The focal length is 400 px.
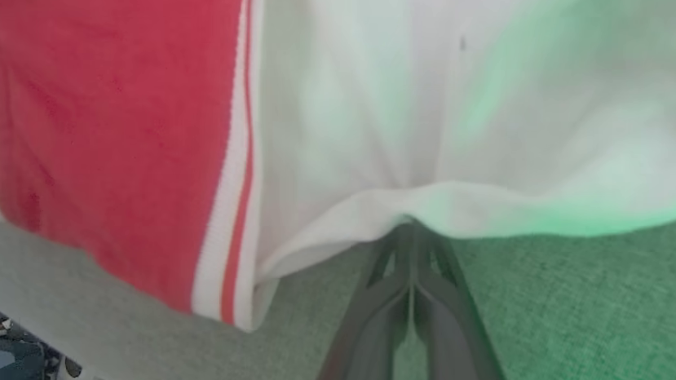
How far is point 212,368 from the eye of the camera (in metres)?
0.137

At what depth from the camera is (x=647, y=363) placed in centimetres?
8.4

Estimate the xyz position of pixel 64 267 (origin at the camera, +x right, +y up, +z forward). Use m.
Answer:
(-0.092, -0.026, 0.153)

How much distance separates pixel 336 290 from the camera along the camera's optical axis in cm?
10.9

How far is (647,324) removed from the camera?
3.24 inches

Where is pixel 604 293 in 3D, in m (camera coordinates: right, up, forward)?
(0.060, -0.024, 0.085)

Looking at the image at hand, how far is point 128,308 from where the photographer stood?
5.72 inches

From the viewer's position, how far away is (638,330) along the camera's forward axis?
83 mm

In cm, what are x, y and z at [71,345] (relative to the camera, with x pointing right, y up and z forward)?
(-9.3, -5.4, 15.9)

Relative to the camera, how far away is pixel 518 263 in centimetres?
9.2

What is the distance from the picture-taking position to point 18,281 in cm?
16.5

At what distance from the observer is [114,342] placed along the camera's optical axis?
5.94 inches
